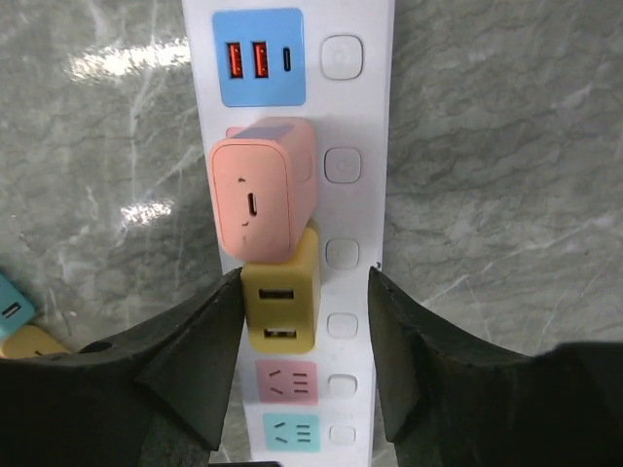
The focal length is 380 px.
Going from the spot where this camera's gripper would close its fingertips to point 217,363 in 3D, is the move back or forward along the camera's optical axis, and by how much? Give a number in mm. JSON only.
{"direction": "back", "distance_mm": 42}

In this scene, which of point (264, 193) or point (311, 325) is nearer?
point (264, 193)

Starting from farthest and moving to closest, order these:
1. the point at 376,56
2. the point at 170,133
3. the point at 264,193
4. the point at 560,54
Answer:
the point at 170,133
the point at 560,54
the point at 376,56
the point at 264,193

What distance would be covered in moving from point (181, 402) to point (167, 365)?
12 mm

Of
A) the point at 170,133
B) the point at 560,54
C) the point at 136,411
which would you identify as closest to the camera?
the point at 136,411

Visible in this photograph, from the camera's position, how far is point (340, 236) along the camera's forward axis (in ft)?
0.570

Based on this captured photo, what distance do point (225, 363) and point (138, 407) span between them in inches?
2.11

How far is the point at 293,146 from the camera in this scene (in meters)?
0.122

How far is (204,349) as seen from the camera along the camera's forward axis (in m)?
0.096

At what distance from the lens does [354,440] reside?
23.2cm

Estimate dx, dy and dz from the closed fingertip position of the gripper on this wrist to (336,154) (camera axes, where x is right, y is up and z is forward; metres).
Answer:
(0.012, 0.050, 0.008)

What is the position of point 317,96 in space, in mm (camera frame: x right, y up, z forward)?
(0, 52, 148)

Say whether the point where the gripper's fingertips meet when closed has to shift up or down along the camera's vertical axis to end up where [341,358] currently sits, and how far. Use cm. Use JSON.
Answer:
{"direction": "down", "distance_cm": 5.0}

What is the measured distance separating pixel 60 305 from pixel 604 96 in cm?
32.3

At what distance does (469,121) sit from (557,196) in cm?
6.0

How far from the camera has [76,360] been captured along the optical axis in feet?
0.204

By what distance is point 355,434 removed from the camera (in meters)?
0.229

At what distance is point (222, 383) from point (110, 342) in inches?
1.67

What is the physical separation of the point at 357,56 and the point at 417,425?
0.404ft

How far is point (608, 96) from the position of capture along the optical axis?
0.551 ft

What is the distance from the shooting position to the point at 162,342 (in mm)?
78

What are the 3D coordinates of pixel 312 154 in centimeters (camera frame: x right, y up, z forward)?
(-0.2, 3.0, 14.8)

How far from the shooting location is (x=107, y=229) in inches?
8.56

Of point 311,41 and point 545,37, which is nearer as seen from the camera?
point 311,41

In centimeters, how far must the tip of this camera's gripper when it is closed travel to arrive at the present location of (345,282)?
4.0

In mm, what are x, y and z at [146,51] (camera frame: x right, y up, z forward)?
(-80, 84, 175)
